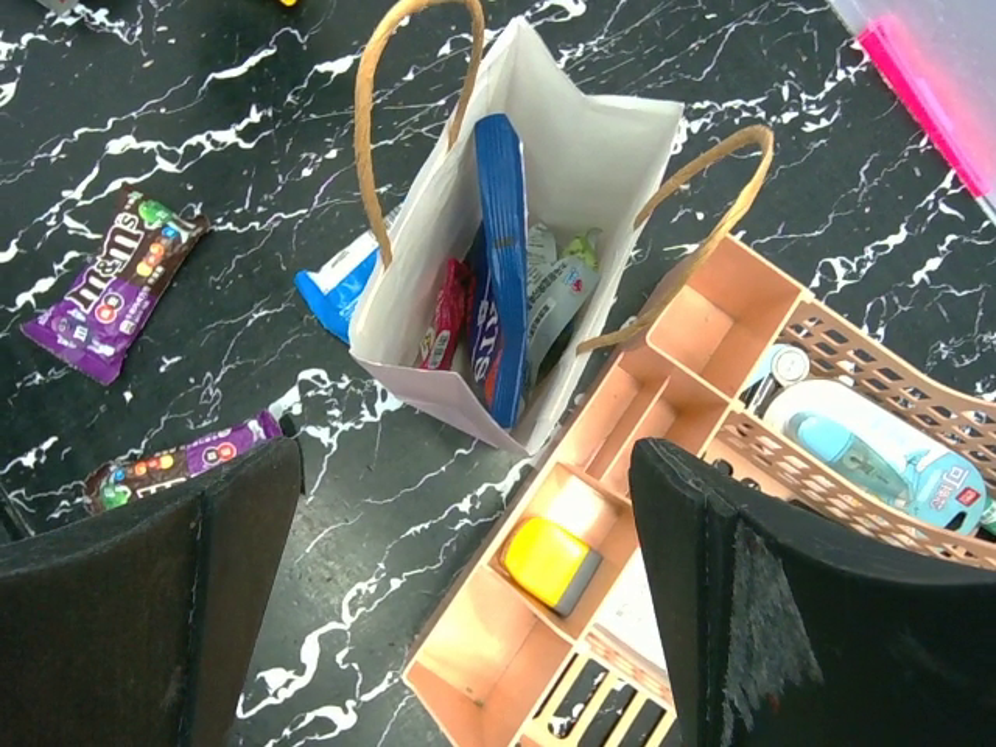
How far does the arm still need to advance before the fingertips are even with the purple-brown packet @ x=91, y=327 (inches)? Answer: ~7.8in
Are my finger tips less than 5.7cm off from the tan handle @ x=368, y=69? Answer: no
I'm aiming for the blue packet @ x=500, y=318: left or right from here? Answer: right
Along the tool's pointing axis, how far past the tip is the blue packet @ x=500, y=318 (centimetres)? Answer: ~10.7cm
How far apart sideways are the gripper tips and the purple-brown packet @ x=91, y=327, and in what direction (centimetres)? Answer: left 25.2cm
